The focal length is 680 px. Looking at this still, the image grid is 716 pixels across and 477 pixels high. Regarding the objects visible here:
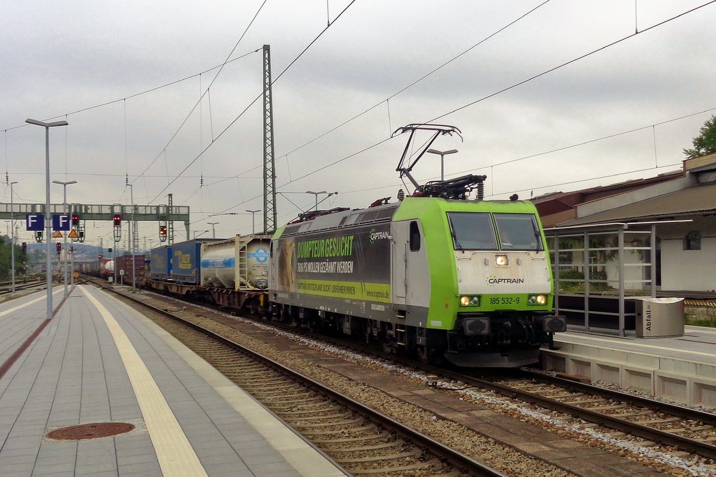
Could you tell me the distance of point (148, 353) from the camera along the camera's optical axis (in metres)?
14.7

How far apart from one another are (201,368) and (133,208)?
44.9 metres

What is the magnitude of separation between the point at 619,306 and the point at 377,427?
9.03 m

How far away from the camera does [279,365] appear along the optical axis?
43.0ft

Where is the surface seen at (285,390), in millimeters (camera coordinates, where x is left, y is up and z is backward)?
(1200, -2514, -11312)

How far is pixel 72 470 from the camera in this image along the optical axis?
607 cm

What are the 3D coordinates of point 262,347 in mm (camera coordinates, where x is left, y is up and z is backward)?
(2470, -2824, -17625)

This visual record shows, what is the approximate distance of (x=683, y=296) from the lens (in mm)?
23328

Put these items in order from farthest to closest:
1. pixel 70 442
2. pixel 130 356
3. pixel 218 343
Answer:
pixel 218 343
pixel 130 356
pixel 70 442

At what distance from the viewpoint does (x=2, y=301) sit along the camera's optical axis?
4075cm

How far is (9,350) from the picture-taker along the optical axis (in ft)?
51.0

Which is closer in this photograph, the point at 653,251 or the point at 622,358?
the point at 622,358

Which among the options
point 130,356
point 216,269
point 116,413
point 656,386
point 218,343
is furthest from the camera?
point 216,269

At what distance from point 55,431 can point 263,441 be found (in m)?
2.48

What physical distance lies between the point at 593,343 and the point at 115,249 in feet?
193

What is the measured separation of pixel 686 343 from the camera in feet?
46.1

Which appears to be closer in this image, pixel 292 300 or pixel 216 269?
pixel 292 300

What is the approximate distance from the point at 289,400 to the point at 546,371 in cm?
528

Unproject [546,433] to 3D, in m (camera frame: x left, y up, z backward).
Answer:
(-2.25, -2.32, -8.14)

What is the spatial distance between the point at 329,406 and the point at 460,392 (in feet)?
7.18

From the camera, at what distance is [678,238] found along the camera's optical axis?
24734 mm

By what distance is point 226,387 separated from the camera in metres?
10.4

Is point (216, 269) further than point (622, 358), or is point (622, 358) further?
point (216, 269)
